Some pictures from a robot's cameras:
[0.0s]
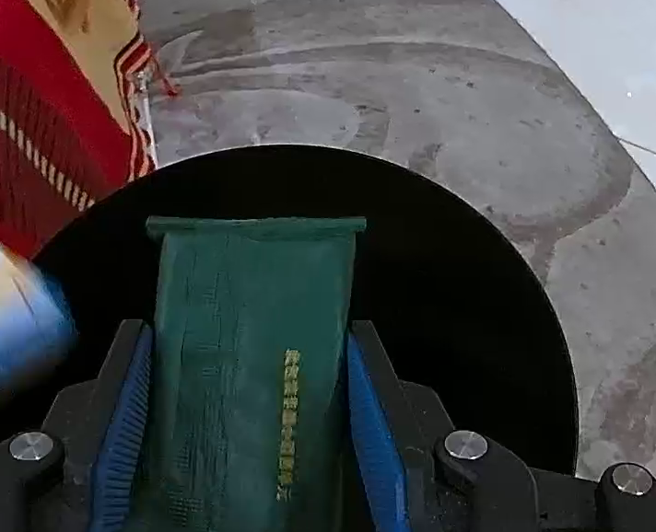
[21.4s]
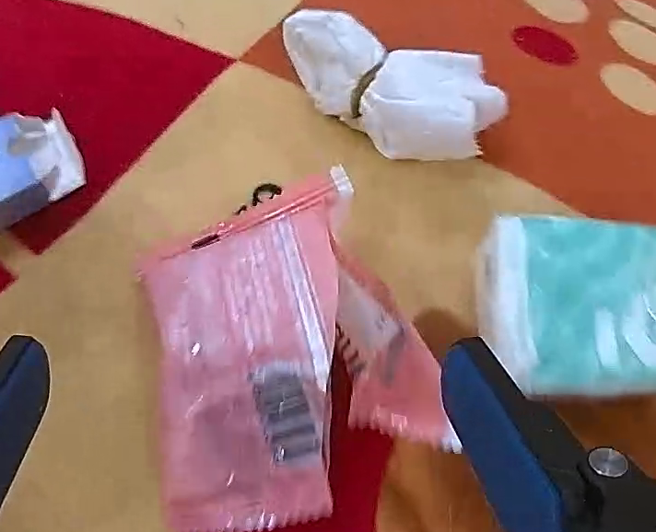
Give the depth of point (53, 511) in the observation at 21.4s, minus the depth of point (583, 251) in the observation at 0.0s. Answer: -21.9 in.
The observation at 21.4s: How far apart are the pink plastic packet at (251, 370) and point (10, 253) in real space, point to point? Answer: 4.3 in.
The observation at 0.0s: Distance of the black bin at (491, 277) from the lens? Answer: 7.4 in.
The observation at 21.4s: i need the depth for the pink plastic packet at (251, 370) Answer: 6.0 in.
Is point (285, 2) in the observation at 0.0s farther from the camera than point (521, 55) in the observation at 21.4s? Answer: Yes.
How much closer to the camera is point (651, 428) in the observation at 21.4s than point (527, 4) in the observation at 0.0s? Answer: 30.6 in.
